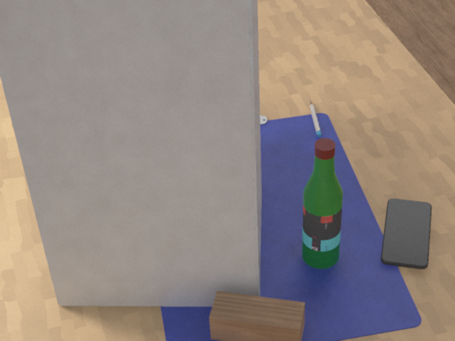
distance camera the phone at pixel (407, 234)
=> It's 1.42 m away.
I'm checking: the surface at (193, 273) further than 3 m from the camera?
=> no
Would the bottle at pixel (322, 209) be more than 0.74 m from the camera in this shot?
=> yes
